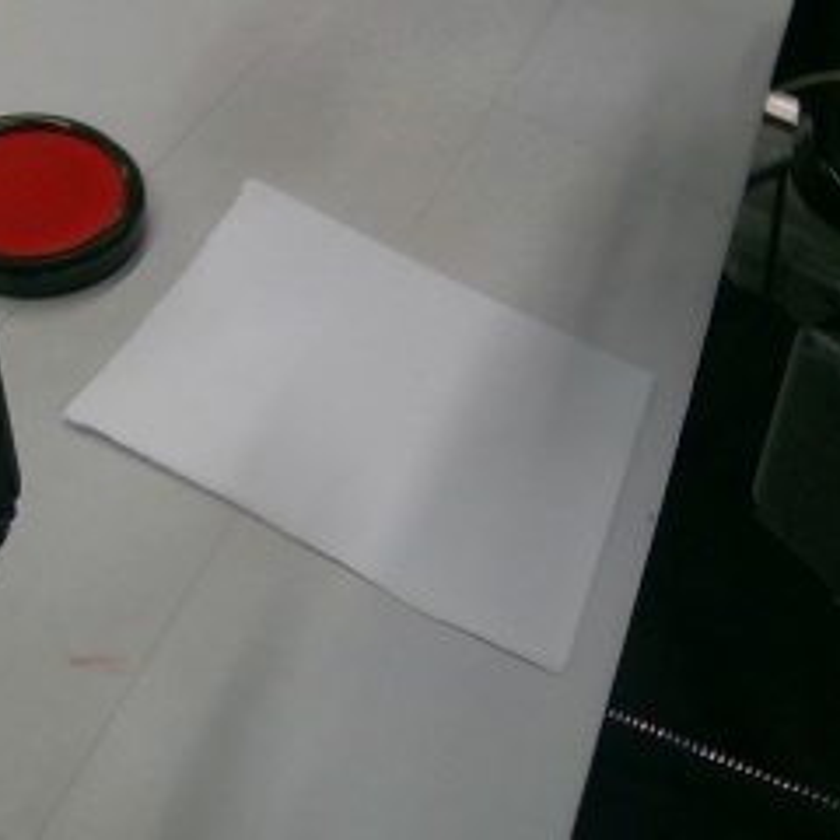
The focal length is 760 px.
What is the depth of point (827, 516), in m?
0.070
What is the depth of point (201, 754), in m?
0.174
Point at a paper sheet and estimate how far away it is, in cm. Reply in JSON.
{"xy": [376, 407], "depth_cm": 22.9}
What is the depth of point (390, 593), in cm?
20.1
